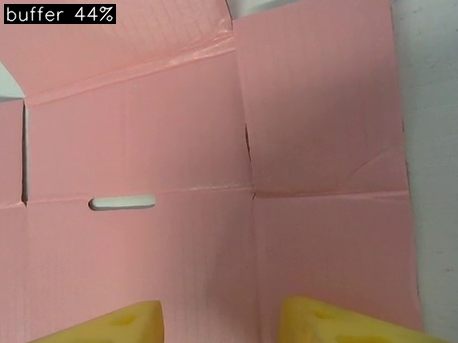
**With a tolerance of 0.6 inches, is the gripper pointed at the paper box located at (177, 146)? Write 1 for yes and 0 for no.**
0

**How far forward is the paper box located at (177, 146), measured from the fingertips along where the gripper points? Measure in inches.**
Approx. 1.2 inches.

